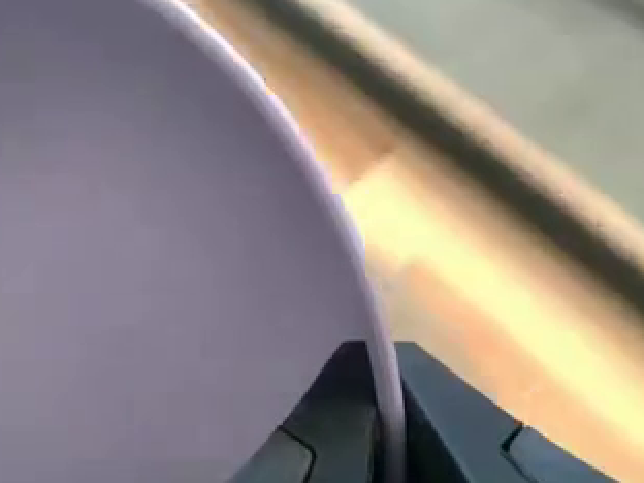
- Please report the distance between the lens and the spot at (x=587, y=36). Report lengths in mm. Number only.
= 1545
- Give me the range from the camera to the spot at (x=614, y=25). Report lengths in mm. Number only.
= 1554
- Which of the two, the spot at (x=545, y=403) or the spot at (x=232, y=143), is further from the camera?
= spot at (x=545, y=403)
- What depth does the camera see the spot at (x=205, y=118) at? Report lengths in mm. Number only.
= 111
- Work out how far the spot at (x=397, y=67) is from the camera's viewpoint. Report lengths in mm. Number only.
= 400
